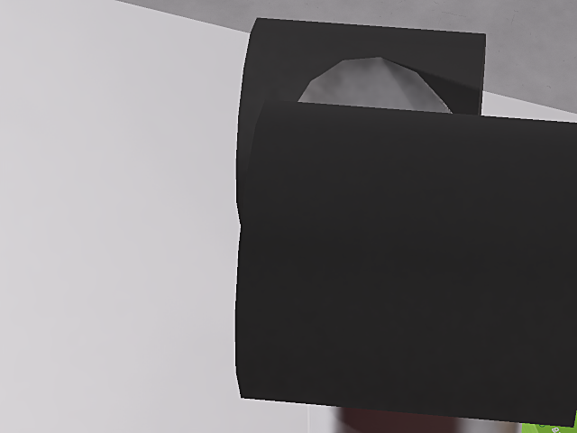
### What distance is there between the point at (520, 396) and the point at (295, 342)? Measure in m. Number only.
0.052

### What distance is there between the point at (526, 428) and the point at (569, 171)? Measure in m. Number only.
0.715

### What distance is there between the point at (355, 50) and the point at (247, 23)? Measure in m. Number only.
1.752

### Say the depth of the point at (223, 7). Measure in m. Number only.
2.474

